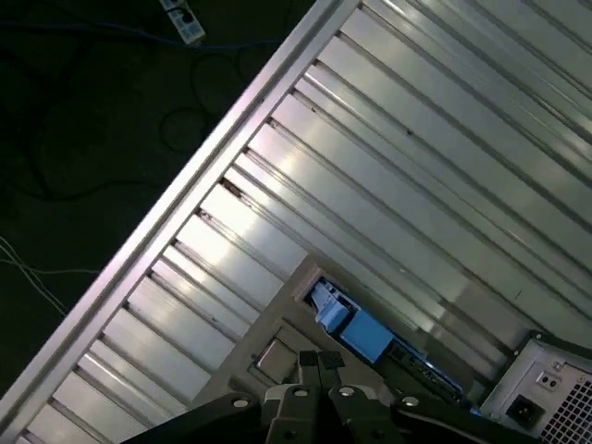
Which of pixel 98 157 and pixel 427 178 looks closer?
pixel 427 178

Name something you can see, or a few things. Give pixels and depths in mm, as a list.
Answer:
- disk (365,334): 219 mm

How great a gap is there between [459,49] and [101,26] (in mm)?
1177

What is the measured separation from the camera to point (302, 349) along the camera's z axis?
358 millimetres

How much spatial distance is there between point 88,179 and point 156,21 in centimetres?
57.6

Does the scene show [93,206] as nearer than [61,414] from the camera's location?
No

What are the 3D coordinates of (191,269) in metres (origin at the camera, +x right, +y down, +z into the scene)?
(-0.105, 0.044, 0.376)

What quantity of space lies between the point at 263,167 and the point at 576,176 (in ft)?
1.114

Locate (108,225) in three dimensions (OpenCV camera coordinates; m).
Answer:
(-0.603, -0.003, 1.190)

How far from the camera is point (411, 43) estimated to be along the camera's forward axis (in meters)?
0.396

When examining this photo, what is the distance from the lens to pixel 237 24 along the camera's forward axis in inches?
48.73

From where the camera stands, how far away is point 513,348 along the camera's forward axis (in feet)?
1.253

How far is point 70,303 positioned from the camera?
3.860ft

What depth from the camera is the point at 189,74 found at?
122.1 cm

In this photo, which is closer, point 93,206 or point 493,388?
point 493,388

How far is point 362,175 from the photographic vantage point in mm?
386

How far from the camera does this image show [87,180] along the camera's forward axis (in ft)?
3.911

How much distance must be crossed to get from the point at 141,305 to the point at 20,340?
3.658ft
